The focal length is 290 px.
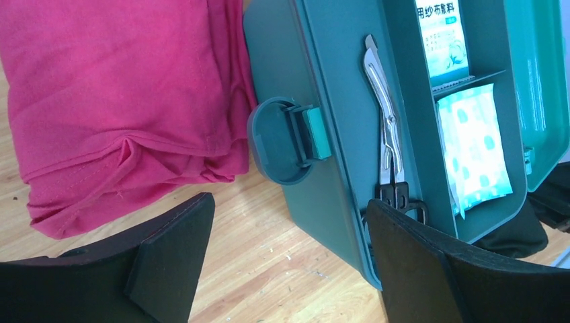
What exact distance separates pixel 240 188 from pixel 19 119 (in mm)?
160

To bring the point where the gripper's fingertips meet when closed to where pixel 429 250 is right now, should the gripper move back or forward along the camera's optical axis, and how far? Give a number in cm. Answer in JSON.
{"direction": "back", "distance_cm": 7.0}

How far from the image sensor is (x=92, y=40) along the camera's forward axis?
0.642 ft

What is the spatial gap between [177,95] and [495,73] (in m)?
0.23

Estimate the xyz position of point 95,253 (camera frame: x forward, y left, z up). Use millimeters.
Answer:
(70, 48, -22)

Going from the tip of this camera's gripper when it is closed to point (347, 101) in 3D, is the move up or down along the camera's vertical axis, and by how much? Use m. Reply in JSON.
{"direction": "up", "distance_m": 0.058}

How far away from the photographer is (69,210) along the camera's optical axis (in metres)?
0.18

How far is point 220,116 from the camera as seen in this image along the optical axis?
0.22 metres

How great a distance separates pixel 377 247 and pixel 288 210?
164 millimetres

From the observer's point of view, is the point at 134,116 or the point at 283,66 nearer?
the point at 283,66

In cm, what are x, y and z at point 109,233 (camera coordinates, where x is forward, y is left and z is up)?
(22.7, 14.3, -5.5)

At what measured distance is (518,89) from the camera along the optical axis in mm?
311

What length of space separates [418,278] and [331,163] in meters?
0.08

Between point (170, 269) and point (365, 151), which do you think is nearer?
point (170, 269)

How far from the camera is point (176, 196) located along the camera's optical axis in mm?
243

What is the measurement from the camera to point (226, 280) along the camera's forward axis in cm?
26.7

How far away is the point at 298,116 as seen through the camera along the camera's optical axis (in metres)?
0.16

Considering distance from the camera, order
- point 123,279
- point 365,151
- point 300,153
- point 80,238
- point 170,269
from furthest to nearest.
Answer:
point 80,238 > point 365,151 > point 300,153 > point 170,269 > point 123,279

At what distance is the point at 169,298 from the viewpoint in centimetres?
9.6

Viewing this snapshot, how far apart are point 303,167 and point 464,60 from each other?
14.9cm

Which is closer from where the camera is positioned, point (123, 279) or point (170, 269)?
point (123, 279)

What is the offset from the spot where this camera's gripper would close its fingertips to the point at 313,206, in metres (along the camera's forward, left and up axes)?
(0.061, -0.018, -0.012)

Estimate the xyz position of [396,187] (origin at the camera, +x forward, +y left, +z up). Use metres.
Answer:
(0.198, -0.072, -0.016)

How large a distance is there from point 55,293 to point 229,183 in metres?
0.21

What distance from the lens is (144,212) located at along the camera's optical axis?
235mm

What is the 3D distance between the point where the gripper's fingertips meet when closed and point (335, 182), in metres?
0.03

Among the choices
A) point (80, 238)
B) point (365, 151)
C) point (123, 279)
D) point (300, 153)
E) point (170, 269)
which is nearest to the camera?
point (123, 279)
